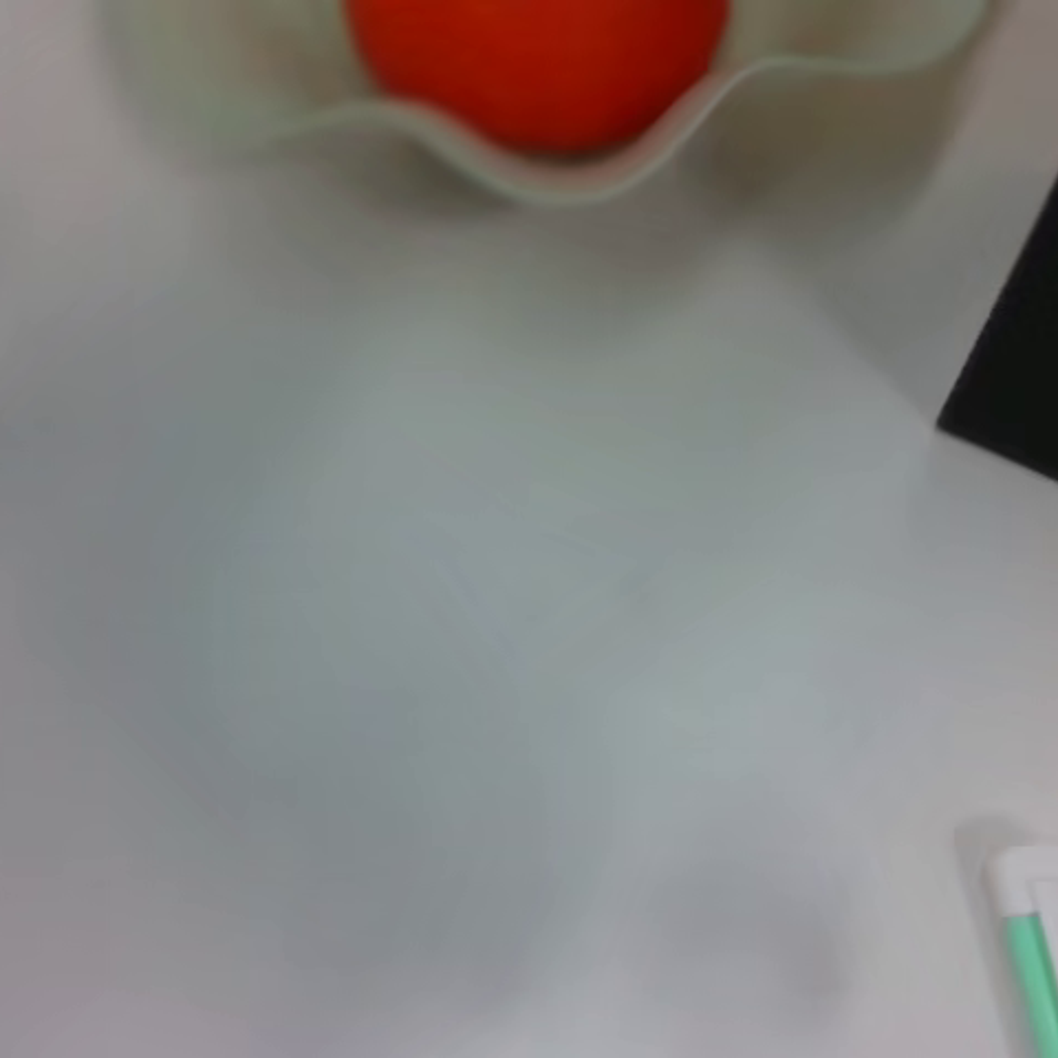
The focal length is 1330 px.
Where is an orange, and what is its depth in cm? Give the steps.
Location: (543, 76)
Endpoints: (375, 76), (702, 76)
Span in pixels = 702 - 375 = 327 px
Actual span ~ 6.9 cm
Depth = focal length * actual span / span in pixels = 1330 * 6.9 / 327 = 28.1 cm
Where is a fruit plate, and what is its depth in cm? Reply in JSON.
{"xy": [234, 76], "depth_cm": 31.9}
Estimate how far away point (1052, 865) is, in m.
0.24
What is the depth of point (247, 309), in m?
0.30
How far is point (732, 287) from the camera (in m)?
0.29
